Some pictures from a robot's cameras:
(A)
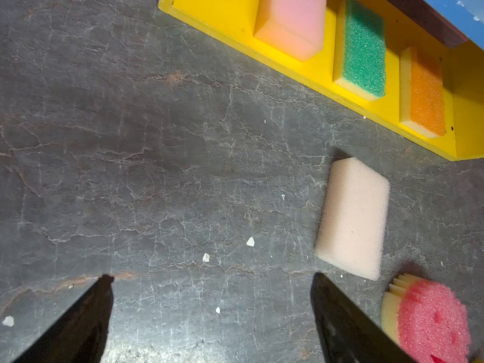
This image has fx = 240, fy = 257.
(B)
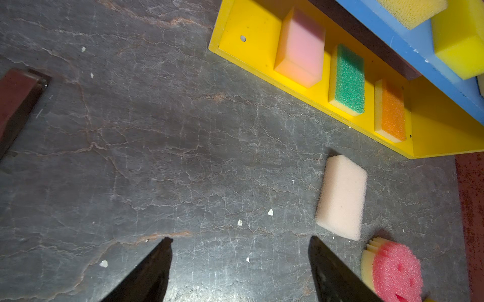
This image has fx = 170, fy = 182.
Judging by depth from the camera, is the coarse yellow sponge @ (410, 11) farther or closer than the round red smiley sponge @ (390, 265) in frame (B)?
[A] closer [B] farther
A
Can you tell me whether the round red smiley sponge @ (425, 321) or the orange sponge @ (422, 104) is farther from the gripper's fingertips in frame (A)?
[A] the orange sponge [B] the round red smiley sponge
A
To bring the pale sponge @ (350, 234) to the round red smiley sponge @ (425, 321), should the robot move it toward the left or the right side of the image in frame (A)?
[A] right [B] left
A
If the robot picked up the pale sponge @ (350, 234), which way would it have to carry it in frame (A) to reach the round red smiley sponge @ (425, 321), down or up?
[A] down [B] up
A
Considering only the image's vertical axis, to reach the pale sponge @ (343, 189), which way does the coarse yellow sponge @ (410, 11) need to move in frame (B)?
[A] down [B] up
A
